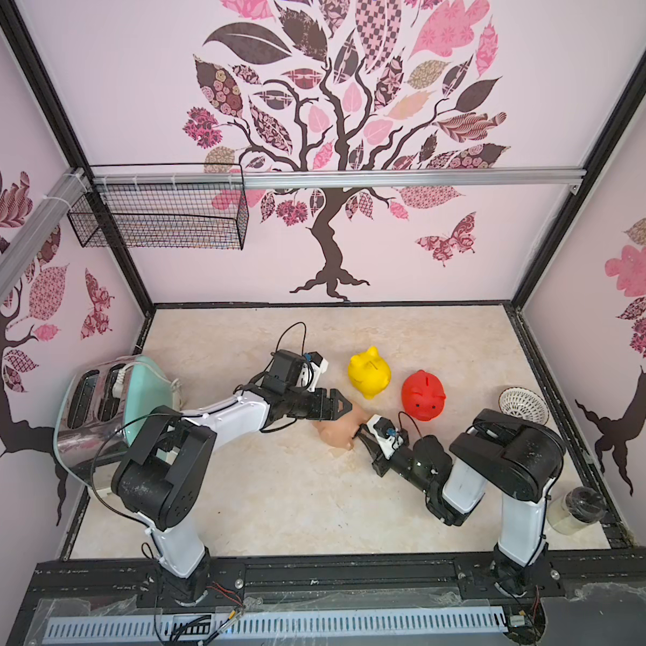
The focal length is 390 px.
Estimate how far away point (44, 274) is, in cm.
80.8
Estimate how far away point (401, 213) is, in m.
1.061
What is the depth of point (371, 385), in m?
0.972
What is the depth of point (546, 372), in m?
1.139
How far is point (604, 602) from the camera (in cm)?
73.4
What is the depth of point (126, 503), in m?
0.496
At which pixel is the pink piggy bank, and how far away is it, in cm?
(340, 432), 86.3 cm
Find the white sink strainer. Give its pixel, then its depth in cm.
(524, 404), 97.9 cm
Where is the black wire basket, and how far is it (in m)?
(101, 217), 0.989 m
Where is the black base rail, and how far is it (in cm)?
(610, 597), 73.7 cm
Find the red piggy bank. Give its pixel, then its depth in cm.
(422, 395), 91.7 cm
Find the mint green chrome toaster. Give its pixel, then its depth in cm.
(103, 404), 79.8 cm
